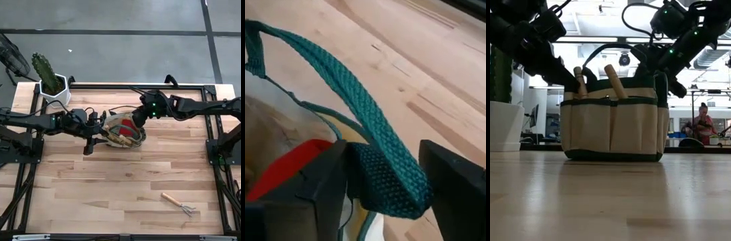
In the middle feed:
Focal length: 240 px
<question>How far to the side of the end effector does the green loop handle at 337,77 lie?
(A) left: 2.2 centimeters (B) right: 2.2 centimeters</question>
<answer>A</answer>
